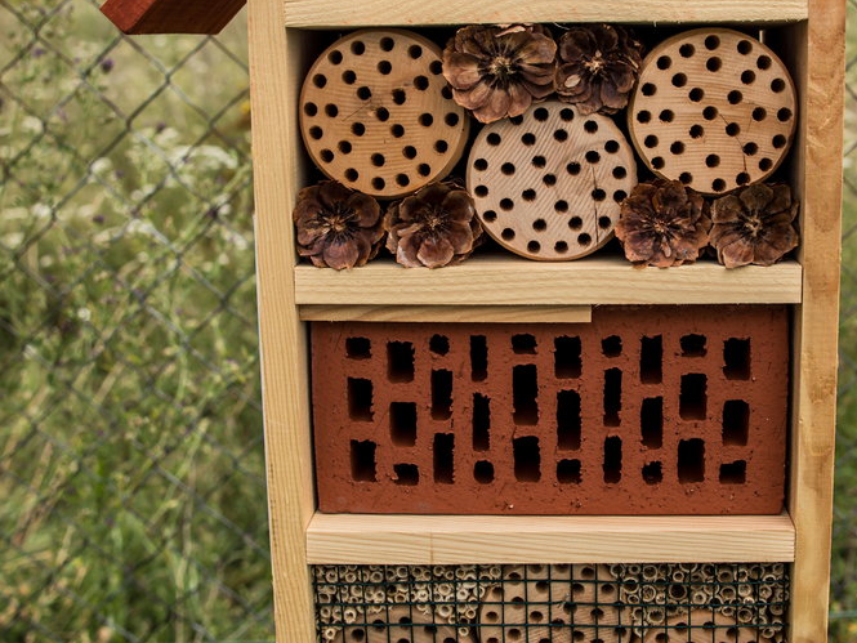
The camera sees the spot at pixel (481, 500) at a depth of 0.764 m.
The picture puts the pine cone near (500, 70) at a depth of 0.711 m.
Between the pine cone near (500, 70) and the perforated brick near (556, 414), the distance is 0.186 m.
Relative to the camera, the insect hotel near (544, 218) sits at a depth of 0.732 m.
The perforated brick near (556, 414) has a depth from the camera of 0.759 m.
